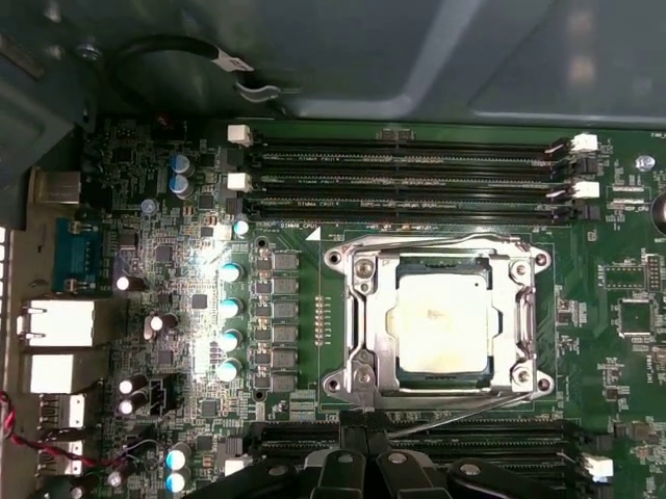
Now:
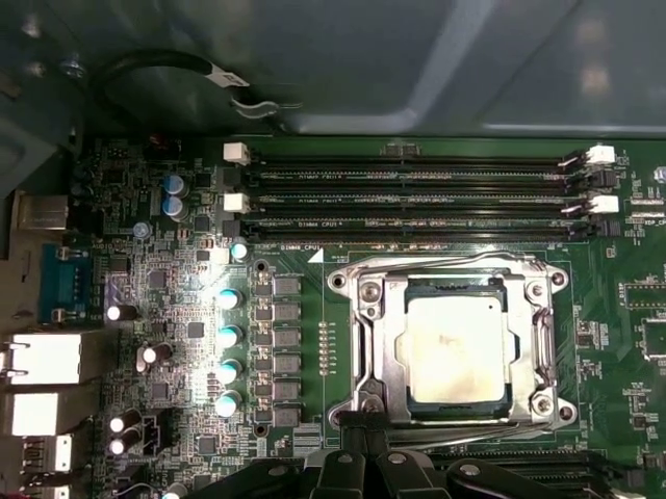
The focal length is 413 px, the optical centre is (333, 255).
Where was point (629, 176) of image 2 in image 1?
[612, 164]
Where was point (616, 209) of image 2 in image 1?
[597, 194]
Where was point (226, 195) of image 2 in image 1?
[229, 175]
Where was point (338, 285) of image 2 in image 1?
[334, 261]
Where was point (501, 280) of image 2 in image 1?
[487, 259]
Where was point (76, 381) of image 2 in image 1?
[89, 343]
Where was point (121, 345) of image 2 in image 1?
[129, 315]
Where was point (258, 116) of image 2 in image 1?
[261, 100]
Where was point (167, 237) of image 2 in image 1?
[172, 214]
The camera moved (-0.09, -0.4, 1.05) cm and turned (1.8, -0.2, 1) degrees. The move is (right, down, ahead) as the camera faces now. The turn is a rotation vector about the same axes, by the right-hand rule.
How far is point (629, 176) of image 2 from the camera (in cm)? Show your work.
Match in image 1: (612, 164)
Lens distortion: small
Corrected for the turn = (612, 164) rotated by (-1.8, 0.2, -1) degrees = (611, 172)
Shift in x = 611 - 629 = -18 px
Pixels from centre = 611 - 333 = 278 px
Depth = (focal length * move right - pixels from centre * move ahead) / shift = (413 * (-0.09) - 278 * 1.05) / (-18) = (-37.17 - 291.9) / (-18) = -329.07 / (-18) = 18.3 cm
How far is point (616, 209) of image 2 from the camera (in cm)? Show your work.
Match in image 1: (597, 194)
Lens distortion: small
Corrected for the turn = (597, 194) rotated by (-1.8, 0.2, -1) degrees = (597, 202)
Shift in x = 597 - 616 = -19 px
Pixels from centre = 597 - 333 = 264 px
Depth = (focal length * move right - pixels from centre * move ahead) / shift = (413 * (-0.09) - 264 * 1.05) / (-19) = (-37.17 - 277.2) / (-19) = -314.37 / (-19) = 16.5 cm
